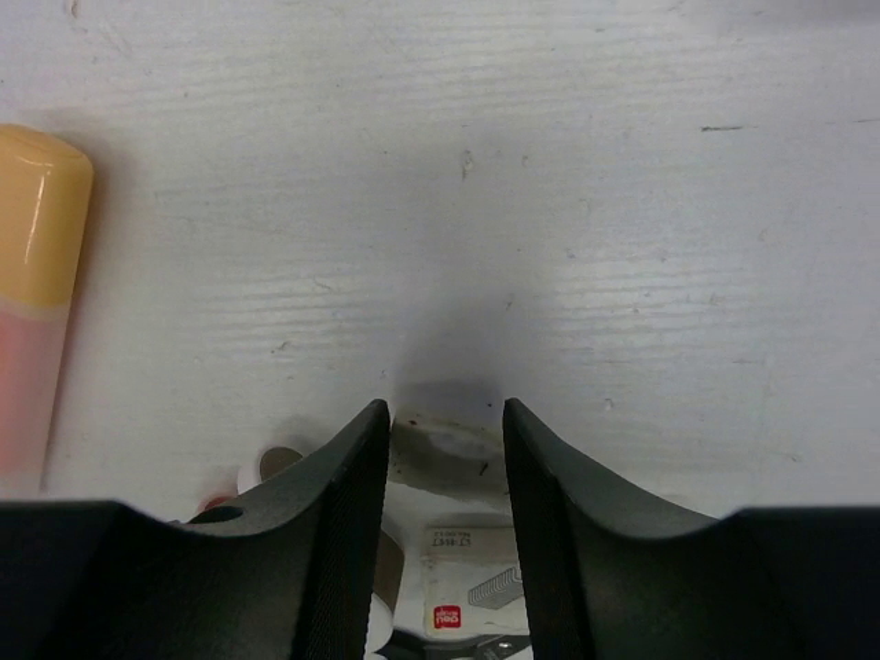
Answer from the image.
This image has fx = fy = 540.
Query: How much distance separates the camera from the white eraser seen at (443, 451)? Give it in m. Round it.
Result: Its depth is about 0.15 meters.
